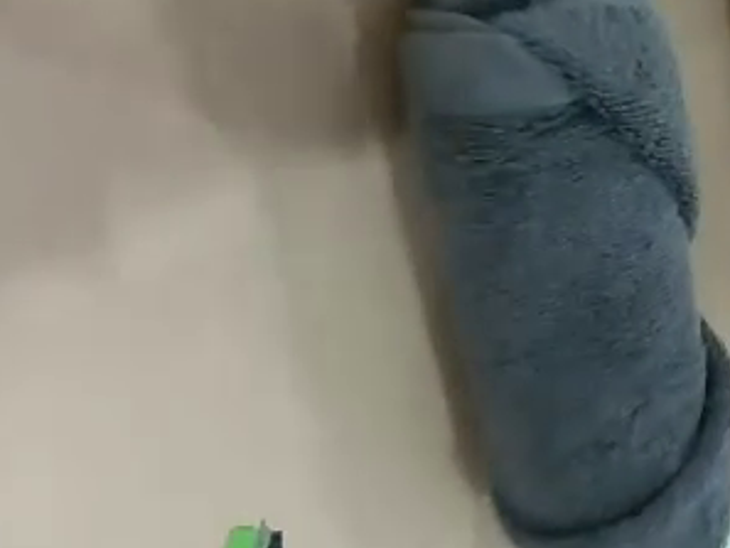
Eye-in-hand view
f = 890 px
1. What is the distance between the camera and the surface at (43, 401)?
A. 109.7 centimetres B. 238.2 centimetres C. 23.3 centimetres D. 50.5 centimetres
C
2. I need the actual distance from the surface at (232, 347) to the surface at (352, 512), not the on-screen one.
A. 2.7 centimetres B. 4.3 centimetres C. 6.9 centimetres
C
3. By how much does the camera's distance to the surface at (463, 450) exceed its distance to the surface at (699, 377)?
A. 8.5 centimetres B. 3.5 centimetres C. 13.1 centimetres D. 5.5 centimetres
D
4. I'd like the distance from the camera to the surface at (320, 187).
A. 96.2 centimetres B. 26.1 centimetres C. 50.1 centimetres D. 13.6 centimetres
B
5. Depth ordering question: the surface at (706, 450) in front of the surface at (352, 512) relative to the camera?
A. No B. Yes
B
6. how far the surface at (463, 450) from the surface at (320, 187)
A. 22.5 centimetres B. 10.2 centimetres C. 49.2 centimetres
B
